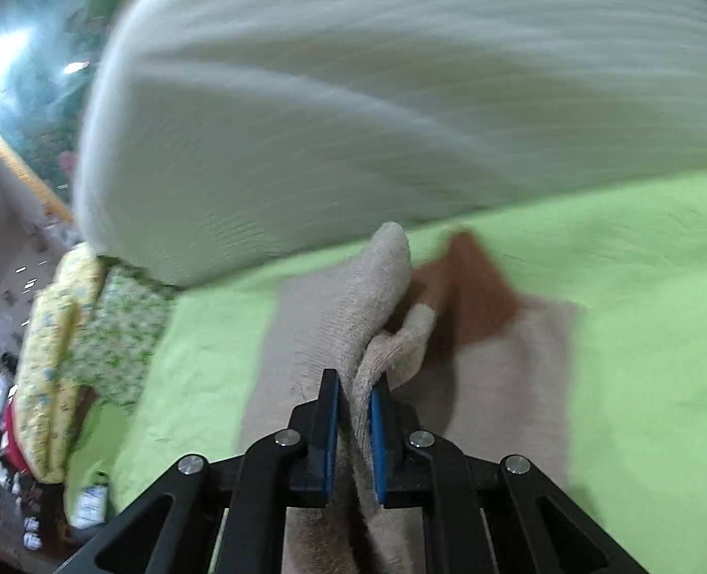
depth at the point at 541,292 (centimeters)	19.3
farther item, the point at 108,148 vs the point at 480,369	point at 108,148
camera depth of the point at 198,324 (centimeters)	47.3
